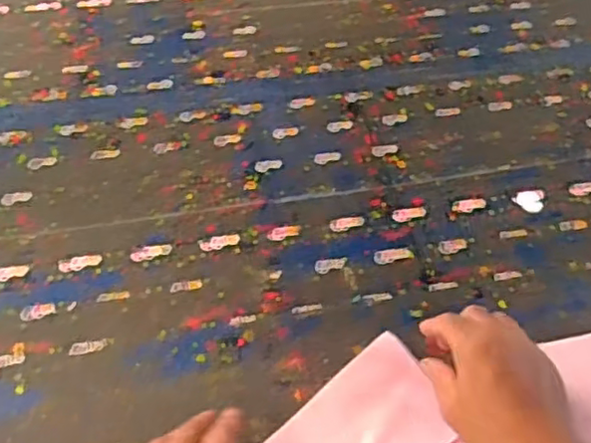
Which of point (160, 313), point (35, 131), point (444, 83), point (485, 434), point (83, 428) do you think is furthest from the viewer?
point (444, 83)

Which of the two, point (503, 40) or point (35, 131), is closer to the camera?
point (35, 131)

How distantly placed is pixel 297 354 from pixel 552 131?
47.6 centimetres

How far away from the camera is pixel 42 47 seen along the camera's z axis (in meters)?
0.888

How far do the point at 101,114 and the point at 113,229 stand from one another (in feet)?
0.623

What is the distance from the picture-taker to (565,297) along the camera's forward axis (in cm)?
69.8

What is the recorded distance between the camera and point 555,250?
734 millimetres

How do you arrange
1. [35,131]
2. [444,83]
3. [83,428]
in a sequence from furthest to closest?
[444,83] → [35,131] → [83,428]

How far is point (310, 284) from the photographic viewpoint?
682mm

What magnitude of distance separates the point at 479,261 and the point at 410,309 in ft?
0.357

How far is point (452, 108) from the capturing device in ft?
2.812

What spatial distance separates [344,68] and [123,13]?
0.359 metres

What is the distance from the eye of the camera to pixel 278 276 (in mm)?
685

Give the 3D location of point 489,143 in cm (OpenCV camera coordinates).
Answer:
(25.6, -10.3, 82.6)

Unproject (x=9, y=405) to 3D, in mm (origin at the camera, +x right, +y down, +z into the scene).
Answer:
(-269, 173, 587)

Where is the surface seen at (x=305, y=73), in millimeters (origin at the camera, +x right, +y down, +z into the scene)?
(14, -215, 887)

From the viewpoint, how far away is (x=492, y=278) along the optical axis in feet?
2.312

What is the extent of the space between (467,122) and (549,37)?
0.857 ft

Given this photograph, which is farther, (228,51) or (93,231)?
(228,51)

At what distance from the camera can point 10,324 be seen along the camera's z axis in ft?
2.082

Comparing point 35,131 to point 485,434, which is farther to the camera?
point 35,131

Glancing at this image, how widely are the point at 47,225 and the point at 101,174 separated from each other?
91mm

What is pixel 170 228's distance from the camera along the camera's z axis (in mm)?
711
